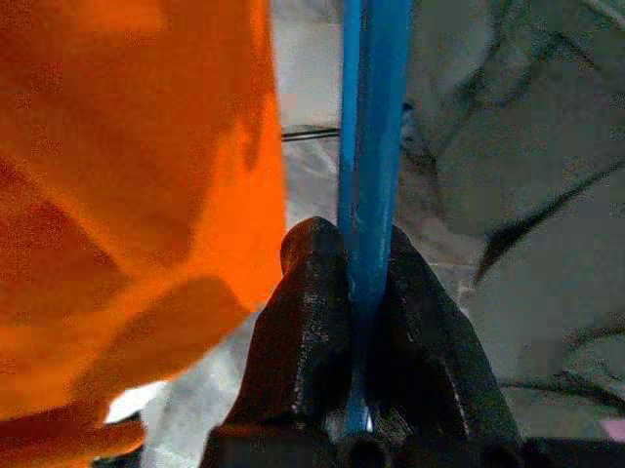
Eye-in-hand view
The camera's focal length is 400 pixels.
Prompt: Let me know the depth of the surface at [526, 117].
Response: 489 mm.

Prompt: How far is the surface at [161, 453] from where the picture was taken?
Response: 660 mm.

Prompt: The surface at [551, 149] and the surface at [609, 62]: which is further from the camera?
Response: The surface at [551, 149].

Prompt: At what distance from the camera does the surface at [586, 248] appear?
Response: 437 mm.

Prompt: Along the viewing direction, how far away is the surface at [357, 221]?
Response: 64 mm.

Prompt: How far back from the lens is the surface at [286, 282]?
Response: 69 mm.

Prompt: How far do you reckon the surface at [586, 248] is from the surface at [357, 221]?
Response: 477 mm.

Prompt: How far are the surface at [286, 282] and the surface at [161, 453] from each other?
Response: 740 mm.

